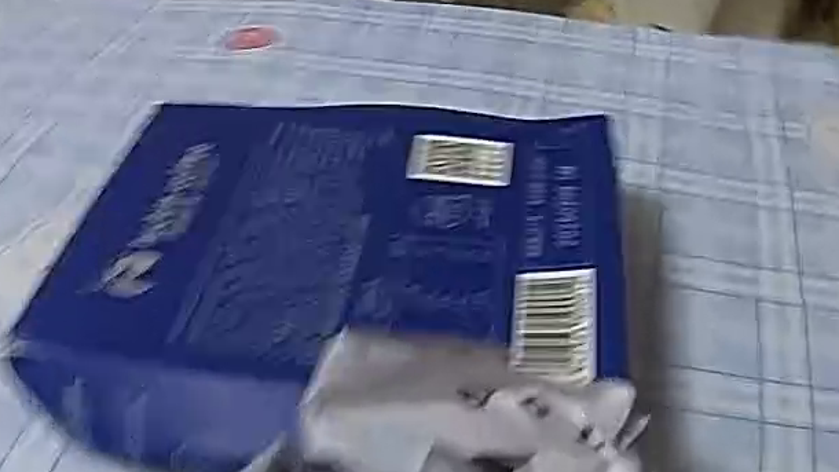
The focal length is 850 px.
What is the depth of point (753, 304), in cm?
25.4
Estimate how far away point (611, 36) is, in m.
0.387
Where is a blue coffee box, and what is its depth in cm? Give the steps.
Position in the image: (242, 234)
Opposite edges: (38, 289), (626, 293)
Apparent size = √((626 − 38)² + (293 − 289)²) = 588 px
Actual size ≈ 15.1 cm
Depth = focal length × actual size / apparent size = 850 × 15.1 / 588 = 21.8 cm
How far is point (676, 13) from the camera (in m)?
0.416
